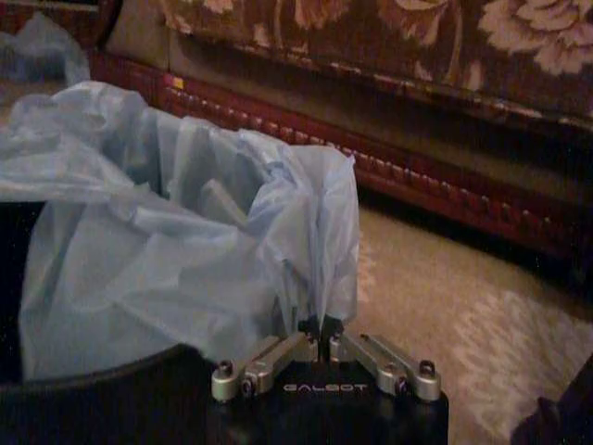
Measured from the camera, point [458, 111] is 55.7 centimeters away.
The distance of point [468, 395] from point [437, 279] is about 22.2 centimeters.
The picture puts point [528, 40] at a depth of 46.5 centimeters.
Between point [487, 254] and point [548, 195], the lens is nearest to point [548, 195].
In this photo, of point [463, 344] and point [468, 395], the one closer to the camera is point [468, 395].
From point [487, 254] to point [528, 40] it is 40.0 centimeters.
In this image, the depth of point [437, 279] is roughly 64.6 centimeters.
